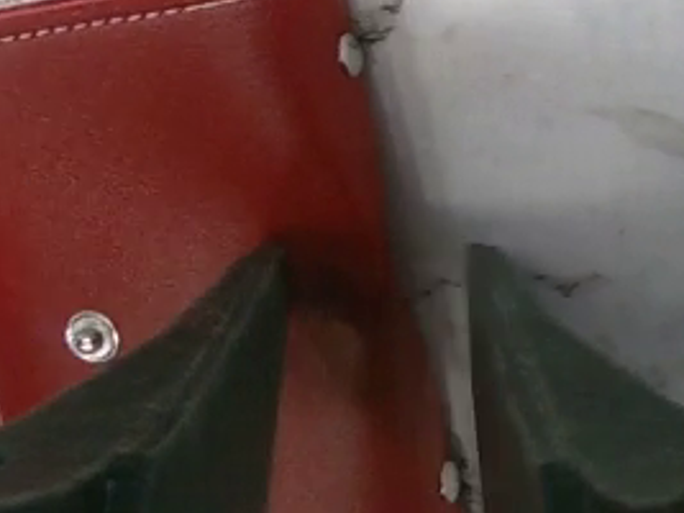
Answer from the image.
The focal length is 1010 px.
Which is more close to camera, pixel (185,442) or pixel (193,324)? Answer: Pixel (185,442).
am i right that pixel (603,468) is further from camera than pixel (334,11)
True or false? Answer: False.
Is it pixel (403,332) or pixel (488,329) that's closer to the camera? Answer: Pixel (488,329).
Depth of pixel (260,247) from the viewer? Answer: 14.8 cm.
